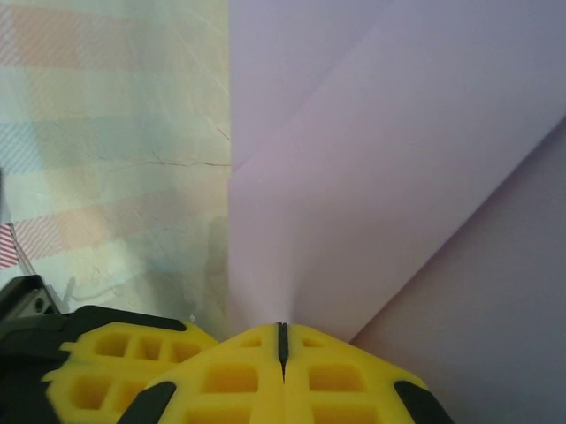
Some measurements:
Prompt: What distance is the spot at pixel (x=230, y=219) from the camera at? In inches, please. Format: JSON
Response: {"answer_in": 4.4}

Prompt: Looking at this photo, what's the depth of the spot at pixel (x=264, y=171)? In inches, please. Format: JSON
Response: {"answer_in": 3.7}

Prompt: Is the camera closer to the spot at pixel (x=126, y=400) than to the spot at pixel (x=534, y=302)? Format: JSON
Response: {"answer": false}

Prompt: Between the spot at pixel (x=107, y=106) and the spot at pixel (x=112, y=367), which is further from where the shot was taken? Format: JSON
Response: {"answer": "spot at pixel (x=107, y=106)"}

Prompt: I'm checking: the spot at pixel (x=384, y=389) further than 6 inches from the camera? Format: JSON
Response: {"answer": false}

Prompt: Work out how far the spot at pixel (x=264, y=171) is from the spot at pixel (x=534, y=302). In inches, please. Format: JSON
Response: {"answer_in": 2.5}

